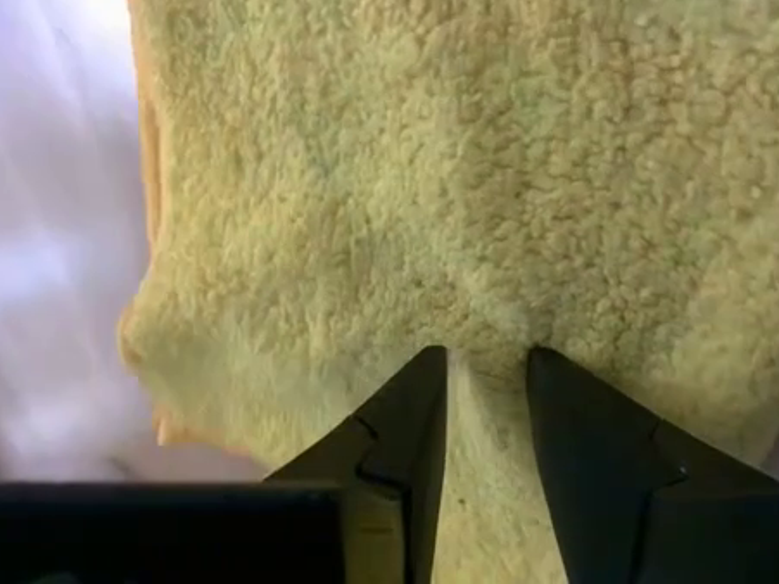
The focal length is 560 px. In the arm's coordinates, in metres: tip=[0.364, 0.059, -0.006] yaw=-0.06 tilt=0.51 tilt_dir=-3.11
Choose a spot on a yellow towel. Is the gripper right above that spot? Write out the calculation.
Yellow towel: at (484, 363)
Going straight down, the gripper lands at: (503, 370)
Error right in the image ≈ -0.004 m
Error up in the image ≈ 0.001 m
Image right, in the arm's axes = (cos(yaw), sin(yaw)) = (cos(-0.06), sin(-0.06)) = (0.998, -0.060)
Image up, in the arm's axes = (-sin(yaw), cos(yaw)) = (0.060, 0.998)
Move = error right · image right + error up · image up = -0.004 · (0.998, -0.060) + 0.001 · (0.060, 0.998) = (-0.004, 0.001) m
New position = tip + move = (0.364, 0.059) + (-0.004, 0.001) = (0.360, 0.060) m
Distance to move = √((-0.004)² + 0.001²) = 0.004 m
Lined up (within 0.02 m)? 0.004 < 0.02, so yes
